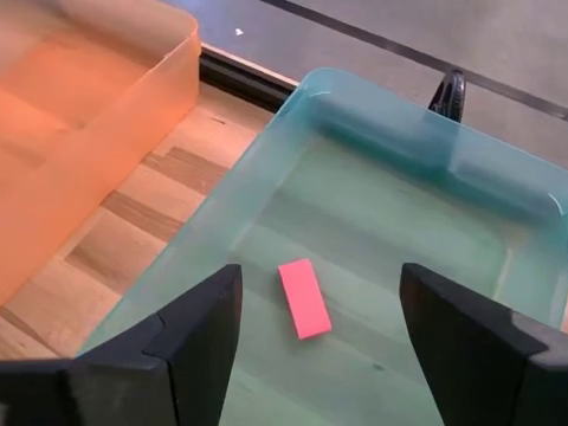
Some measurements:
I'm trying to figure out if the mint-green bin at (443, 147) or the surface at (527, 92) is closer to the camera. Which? The mint-green bin at (443, 147)
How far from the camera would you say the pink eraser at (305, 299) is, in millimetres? 240 mm
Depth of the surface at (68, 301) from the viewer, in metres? 0.243 m
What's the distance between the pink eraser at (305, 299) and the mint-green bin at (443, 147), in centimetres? 14.0 cm
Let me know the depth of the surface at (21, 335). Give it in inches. 9.1 in
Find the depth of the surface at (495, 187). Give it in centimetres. 26.3 cm
